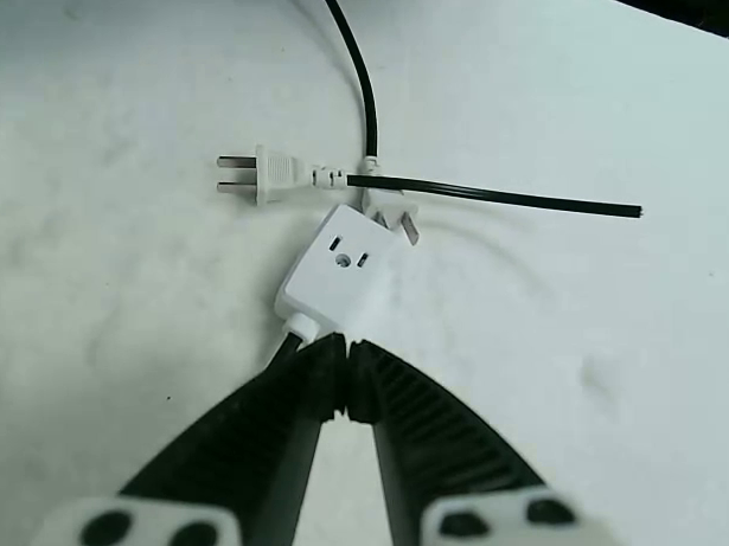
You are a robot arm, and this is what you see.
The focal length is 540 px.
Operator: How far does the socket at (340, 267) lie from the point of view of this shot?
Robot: 218 millimetres.
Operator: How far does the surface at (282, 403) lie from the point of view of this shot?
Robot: 109 millimetres.
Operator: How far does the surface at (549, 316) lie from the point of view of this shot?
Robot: 254 millimetres.
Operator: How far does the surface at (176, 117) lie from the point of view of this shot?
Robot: 251 millimetres.
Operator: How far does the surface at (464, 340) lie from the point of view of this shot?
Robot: 235 millimetres.
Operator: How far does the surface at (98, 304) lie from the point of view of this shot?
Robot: 203 millimetres.
